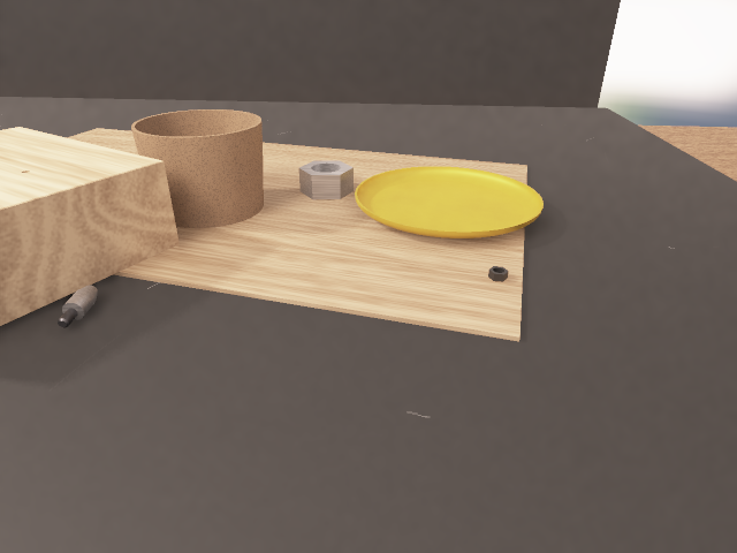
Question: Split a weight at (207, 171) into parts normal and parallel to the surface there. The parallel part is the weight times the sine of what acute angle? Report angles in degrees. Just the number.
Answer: 86

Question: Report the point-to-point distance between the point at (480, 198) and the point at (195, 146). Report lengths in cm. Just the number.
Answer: 21.6

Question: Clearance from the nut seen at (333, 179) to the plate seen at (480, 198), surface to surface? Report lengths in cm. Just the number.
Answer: 1.1

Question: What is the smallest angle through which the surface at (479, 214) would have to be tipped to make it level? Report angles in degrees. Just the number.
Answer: 0

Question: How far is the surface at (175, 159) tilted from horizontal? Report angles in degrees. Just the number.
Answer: 86

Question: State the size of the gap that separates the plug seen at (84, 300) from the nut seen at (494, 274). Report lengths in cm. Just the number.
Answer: 21.8

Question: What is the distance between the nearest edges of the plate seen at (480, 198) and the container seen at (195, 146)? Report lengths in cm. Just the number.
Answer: 7.0

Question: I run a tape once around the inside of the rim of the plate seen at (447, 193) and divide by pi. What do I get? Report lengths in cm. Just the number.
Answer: 13.8

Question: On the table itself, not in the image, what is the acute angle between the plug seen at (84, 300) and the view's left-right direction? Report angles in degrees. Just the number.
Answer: 88

